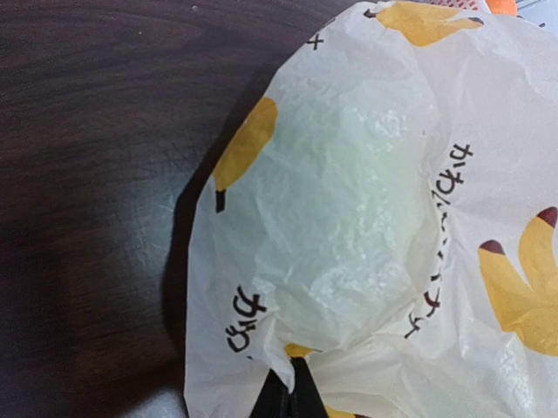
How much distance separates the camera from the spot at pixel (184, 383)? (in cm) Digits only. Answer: 10.6
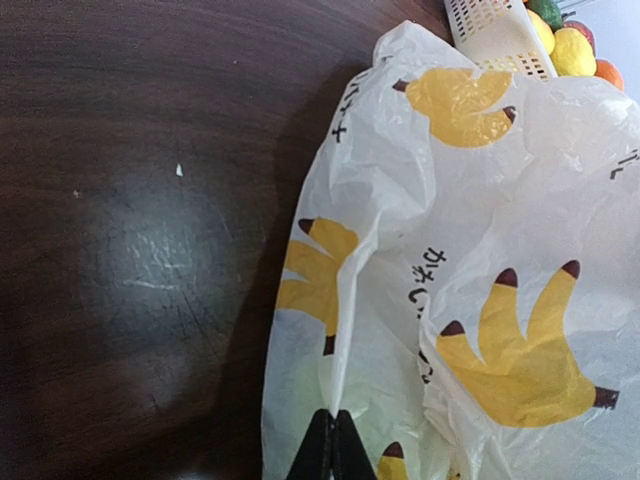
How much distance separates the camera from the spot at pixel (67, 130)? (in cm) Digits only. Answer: 8.5
